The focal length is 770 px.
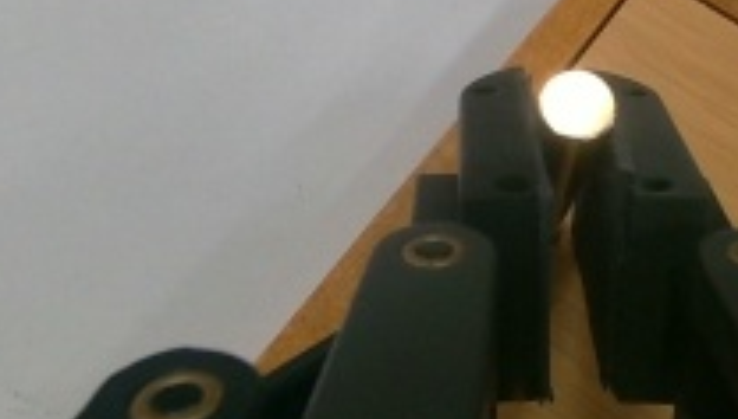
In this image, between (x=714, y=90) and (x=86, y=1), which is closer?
(x=714, y=90)

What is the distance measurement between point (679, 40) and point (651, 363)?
64mm

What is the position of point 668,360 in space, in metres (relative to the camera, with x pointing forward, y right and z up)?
(0.079, 0.032, -0.016)

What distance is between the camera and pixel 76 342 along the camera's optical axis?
130mm

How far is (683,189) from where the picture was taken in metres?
0.075

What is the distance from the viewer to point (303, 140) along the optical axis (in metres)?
0.141

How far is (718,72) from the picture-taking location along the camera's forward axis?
0.388ft

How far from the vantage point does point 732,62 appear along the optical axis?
0.119m

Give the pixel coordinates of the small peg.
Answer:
(573, 108)

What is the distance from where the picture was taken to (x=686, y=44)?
0.394ft

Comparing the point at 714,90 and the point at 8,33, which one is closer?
the point at 714,90

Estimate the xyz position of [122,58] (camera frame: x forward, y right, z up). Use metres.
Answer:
(0.149, -0.044, 0.028)

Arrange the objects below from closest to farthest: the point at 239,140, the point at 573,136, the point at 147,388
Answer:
the point at 147,388 < the point at 573,136 < the point at 239,140

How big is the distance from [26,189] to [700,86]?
0.371ft

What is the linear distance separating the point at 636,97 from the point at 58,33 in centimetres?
10.9

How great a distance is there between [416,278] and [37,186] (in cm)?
9.2

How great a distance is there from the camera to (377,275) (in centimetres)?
7.1

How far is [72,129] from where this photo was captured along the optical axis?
0.472 feet
